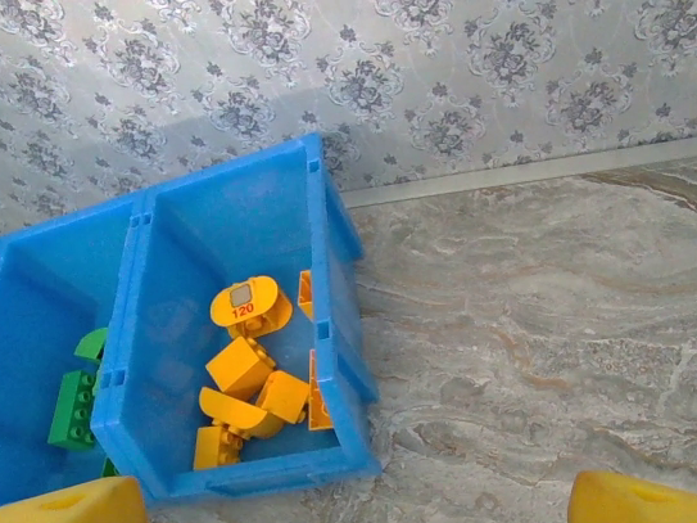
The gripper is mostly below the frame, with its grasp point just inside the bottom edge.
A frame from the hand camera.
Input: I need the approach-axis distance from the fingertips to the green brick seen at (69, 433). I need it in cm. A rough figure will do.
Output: 27
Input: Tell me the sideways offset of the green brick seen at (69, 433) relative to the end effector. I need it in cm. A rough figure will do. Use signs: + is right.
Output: -24
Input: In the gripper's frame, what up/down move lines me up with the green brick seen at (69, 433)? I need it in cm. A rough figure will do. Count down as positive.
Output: 20
